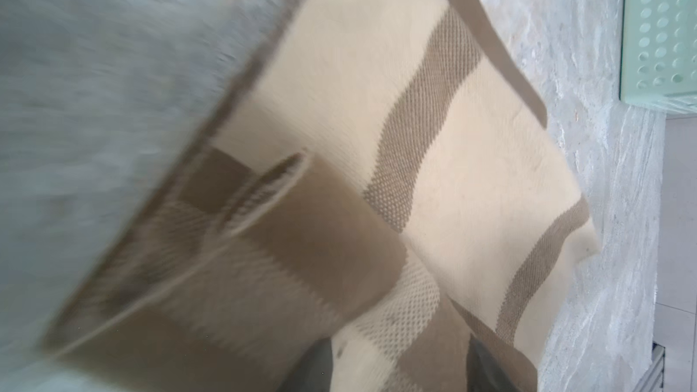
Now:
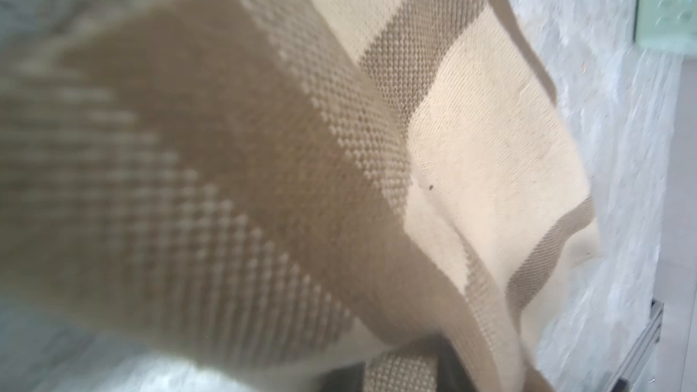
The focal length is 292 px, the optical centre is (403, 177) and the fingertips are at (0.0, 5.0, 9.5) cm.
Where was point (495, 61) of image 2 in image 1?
[492, 97]
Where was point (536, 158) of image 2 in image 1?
[530, 169]
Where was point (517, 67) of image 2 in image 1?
[510, 100]
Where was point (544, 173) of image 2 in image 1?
[538, 181]
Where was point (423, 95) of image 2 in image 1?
[438, 130]
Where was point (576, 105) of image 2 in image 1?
[571, 147]
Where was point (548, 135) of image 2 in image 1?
[539, 150]
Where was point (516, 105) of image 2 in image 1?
[511, 129]
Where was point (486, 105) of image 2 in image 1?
[487, 132]
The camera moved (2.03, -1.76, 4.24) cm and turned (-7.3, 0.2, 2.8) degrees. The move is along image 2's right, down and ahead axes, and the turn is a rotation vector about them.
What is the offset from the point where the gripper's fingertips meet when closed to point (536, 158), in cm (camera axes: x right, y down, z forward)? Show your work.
Same point in image 1: (530, 169)
Lens distortion: small, but non-square pixels can throw off triangulation
Estimated depth: about 19.5 cm
Right of the camera = (x - centre x) * depth / focal length = (536 - 403) * 19.5 / 292 = 8.9 cm
Down from the camera = (y - centre y) * depth / focal length = (158 - 177) * 19.5 / 292 = -1.3 cm
From the fingertips = (right, down, depth) - fingertips = (8.9, -1.3, 19.5) - (0.0, 5.0, 9.5) = (8.9, -6.3, 10.0) cm
Between the fingers? no
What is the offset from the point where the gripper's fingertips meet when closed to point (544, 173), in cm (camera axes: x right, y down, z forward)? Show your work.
Same point in image 1: (538, 181)
Lens distortion: small, but non-square pixels can throw off triangulation
Estimated depth: about 20.4 cm
Right of the camera = (x - centre x) * depth / focal length = (544 - 403) * 20.4 / 292 = 9.9 cm
Down from the camera = (y - centre y) * depth / focal length = (173 - 177) * 20.4 / 292 = -0.3 cm
From the fingertips = (right, down, depth) - fingertips = (9.9, -0.3, 20.4) - (0.0, 5.0, 9.5) = (9.9, -5.3, 10.9) cm
Between the fingers? no
